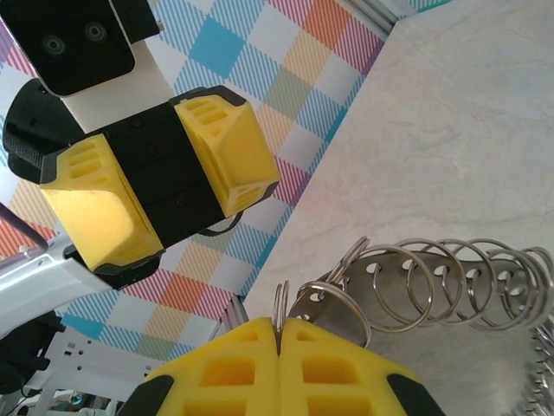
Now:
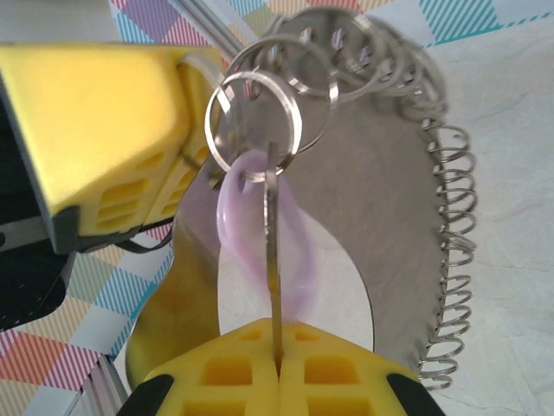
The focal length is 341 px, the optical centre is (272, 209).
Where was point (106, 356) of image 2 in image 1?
[238, 296]
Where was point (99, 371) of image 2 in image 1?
[233, 307]
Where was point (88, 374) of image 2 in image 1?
[225, 309]
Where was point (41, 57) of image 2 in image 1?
moved
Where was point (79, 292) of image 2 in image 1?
[213, 244]
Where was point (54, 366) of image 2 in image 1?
[200, 300]
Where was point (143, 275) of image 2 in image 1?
[265, 229]
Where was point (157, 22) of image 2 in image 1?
out of view
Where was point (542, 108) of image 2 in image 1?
out of view
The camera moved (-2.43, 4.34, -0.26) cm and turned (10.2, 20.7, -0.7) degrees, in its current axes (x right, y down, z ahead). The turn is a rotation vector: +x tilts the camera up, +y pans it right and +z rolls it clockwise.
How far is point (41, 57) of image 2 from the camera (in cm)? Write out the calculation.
In image 1: it moved, so can't triangulate
Depth by eye ≈ 6.4 cm
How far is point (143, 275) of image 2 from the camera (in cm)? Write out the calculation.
In image 1: (265, 229)
Lens distortion: small
With the camera's turn undone = (265, 229) rotated by (-10.2, -20.7, 0.7) degrees = (132, 295)
Shift in y = 295 - 275 = 20 px
Pixels from centre = 295 - 209 = 86 px
Depth = (focal length * move down - pixels from centre * move ahead) / shift = (341 * 4.34 - 86 * (-0.26)) / 20 = (1479.94 - (-22.36)) / 20 = 1502.3 / 20 = 75.1 cm
